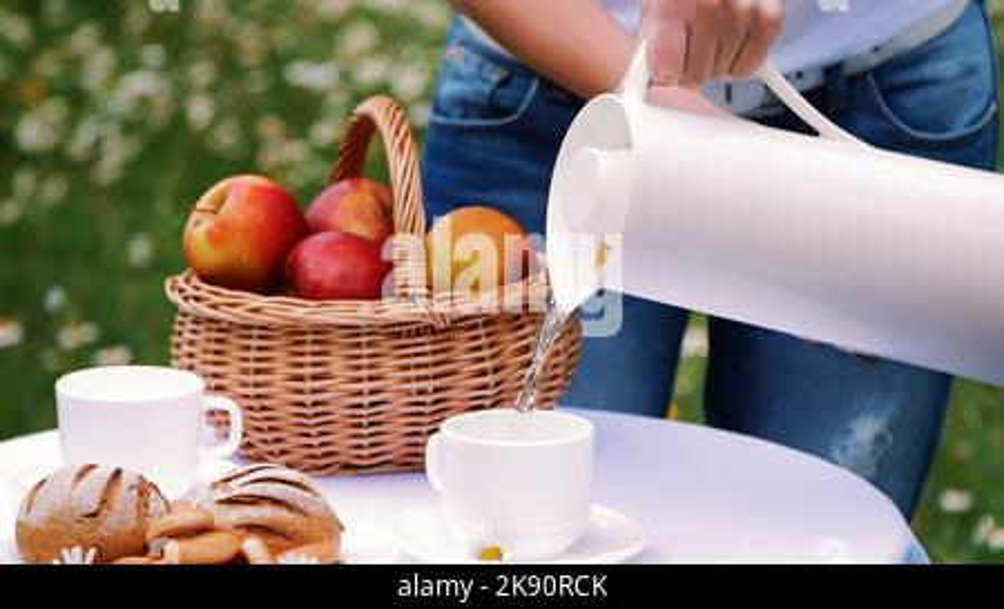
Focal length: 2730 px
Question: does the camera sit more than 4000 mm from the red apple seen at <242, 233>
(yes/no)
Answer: no

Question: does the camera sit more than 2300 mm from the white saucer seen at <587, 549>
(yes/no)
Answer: no

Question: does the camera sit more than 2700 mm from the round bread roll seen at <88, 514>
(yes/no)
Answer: no

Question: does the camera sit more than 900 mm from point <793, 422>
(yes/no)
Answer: yes

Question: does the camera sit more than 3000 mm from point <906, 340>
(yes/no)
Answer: no

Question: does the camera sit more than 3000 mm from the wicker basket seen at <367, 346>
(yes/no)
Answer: no

